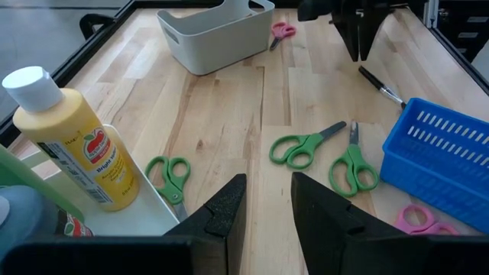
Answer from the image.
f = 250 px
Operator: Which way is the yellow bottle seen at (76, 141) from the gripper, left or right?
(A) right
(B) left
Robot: (B)
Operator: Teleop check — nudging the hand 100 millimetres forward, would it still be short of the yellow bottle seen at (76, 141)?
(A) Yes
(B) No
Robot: (B)
